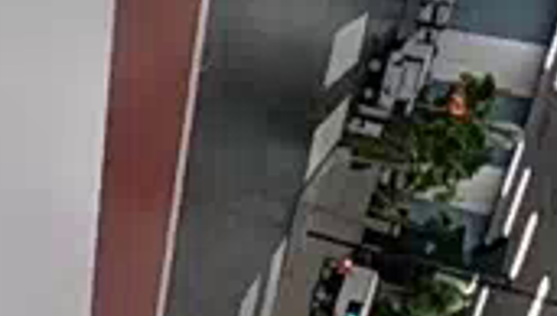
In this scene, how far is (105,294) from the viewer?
2.817 meters

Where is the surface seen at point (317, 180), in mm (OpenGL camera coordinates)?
(347, -235, -7299)

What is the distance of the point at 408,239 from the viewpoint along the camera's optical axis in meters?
9.530

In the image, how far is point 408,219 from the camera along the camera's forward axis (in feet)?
32.065

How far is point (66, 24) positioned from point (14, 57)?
0.186ft

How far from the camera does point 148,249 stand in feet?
10.396

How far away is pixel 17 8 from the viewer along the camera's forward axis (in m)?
0.369

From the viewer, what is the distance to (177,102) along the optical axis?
309.0 centimetres

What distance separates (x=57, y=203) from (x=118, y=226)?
2380mm

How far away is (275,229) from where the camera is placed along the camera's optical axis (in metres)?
5.902

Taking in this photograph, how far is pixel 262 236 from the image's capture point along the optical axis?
215.26 inches

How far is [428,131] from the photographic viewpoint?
9303mm

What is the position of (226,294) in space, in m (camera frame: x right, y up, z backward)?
(-0.361, -0.926, -4.773)

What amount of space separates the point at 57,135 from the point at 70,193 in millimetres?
54

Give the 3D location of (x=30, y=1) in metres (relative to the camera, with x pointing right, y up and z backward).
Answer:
(-0.138, 0.088, -0.382)
